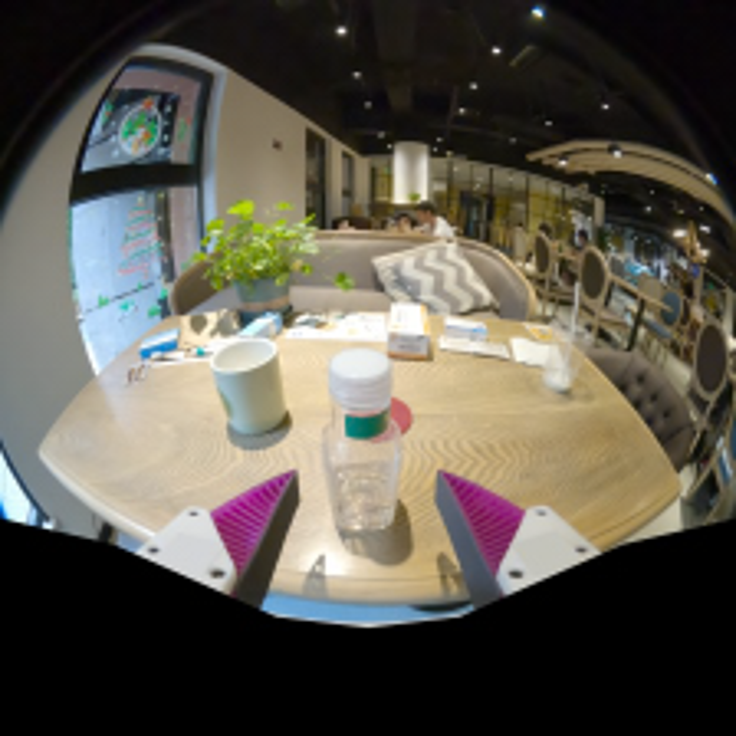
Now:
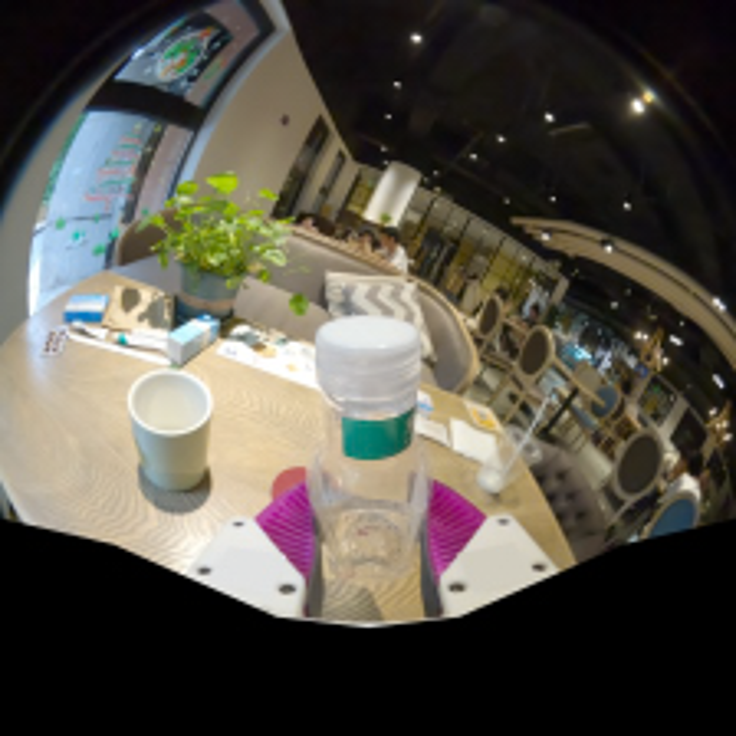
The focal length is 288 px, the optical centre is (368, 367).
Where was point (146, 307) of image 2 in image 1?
[214, 324]
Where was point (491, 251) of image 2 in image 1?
[523, 194]
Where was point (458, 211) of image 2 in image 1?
[477, 167]
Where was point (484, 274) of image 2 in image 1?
[526, 218]
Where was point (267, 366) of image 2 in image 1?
[331, 335]
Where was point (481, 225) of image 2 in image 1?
[503, 172]
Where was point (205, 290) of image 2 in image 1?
[260, 294]
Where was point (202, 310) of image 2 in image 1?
[263, 311]
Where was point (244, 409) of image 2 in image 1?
[315, 367]
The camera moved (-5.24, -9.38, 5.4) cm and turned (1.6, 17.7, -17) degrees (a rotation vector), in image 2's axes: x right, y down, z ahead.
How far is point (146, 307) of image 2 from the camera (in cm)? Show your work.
Same point in image 1: (214, 324)
Lens distortion: too large to triangulate
Depth ≈ 40.9 cm
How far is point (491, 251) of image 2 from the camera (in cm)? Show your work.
Same point in image 1: (523, 194)
Lens distortion: too large to triangulate
Depth ≈ 579.8 cm
